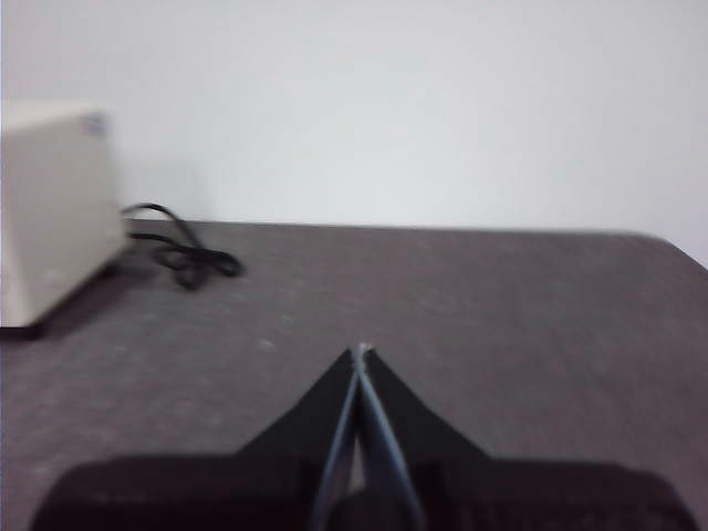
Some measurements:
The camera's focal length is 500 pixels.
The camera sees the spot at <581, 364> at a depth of 45.4 centimeters.
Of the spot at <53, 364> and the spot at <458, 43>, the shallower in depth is the spot at <53, 364>.
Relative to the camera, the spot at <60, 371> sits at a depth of 43.8 centimeters.
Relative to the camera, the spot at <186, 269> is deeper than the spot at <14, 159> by 14.8 centimeters.
